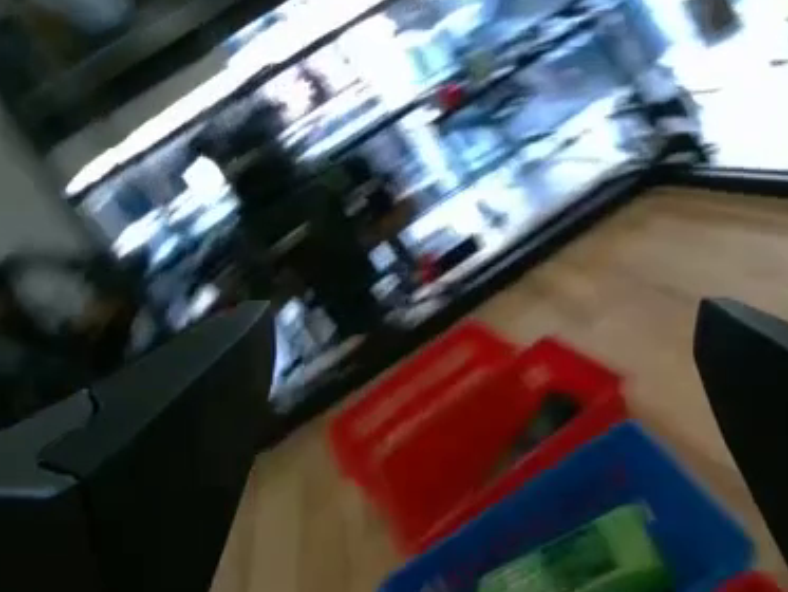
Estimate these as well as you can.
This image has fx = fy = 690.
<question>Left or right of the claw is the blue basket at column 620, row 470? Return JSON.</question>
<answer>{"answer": "right"}</answer>
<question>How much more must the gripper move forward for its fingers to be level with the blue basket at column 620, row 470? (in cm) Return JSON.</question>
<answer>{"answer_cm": 18.2}</answer>
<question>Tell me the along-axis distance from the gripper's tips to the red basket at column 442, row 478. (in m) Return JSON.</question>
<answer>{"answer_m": 0.271}</answer>
